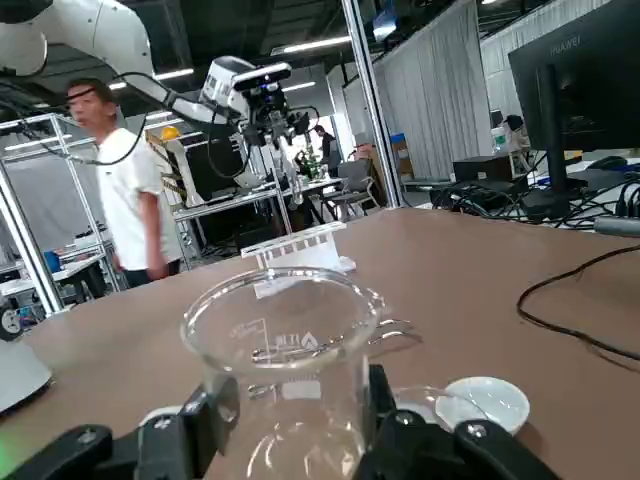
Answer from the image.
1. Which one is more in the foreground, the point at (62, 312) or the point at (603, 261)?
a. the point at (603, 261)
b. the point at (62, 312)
a
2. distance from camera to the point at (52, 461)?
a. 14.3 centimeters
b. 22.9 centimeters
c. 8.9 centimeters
c
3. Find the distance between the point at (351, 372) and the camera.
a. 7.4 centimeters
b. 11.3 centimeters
b
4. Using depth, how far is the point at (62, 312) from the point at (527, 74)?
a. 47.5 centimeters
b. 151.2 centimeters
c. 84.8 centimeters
b
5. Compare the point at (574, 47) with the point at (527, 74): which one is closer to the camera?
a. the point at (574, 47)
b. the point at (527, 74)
a
